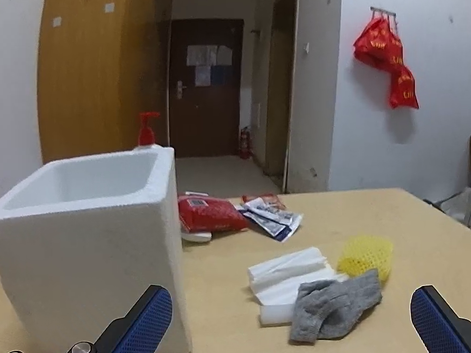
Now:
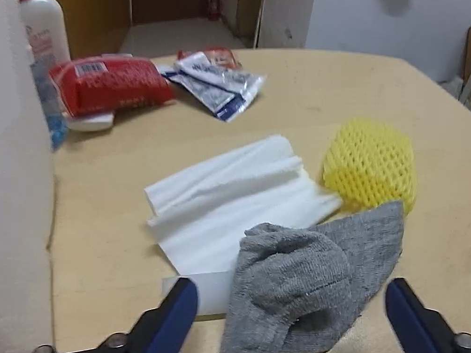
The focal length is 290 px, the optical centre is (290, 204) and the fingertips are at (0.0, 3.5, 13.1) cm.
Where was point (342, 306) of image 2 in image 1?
[347, 310]
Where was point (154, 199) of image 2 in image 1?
[253, 272]
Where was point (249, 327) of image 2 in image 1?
[304, 320]
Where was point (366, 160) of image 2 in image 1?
[360, 254]
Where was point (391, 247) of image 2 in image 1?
[372, 289]
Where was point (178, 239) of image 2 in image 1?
[265, 292]
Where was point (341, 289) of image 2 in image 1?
[346, 300]
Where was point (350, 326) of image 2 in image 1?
[354, 328]
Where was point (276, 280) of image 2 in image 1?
[316, 298]
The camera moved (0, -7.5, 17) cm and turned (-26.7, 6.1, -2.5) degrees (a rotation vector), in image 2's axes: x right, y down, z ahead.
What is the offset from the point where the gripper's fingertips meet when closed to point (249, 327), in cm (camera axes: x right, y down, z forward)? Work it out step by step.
Same point in image 1: (304, 320)
Lens distortion: small
With the camera's turn undone = (304, 320) rotated by (26.7, -6.1, 2.5) degrees = (271, 179)
Parallax in y = 179 - 327 = -148 px
Pixels from centre = 179 - 204 = -25 px
Depth = (focal length * move down - pixels from centre * move ahead) / parallax = (290 * (-7.5) - (-25) * 17) / (-148) = (-2175 - (-425)) / (-148) = -1750 / (-148) = 11.8 cm
Right of the camera ≈ -1.8 cm
Down from the camera ≈ 5.5 cm
From the fingertips = (right, down, depth) - fingertips = (-1.8, 5.5, 11.8) - (0.0, 3.5, 13.1) = (-1.8, 2.0, -1.3) cm
Is that point where the fingertips would close? maybe
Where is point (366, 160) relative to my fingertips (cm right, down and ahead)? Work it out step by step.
Same point in image 1: (360, 254)
Lens distortion: too large to triangulate
Estimated depth ≈ 19.0 cm
Right of the camera ≈ 5.1 cm
Down from the camera ≈ -3.0 cm
From the fingertips = (right, down, depth) - fingertips = (5.1, -3.0, 19.0) - (0.0, 3.5, 13.1) = (5.1, -6.5, 5.9) cm
Is that point where the fingertips would close? no
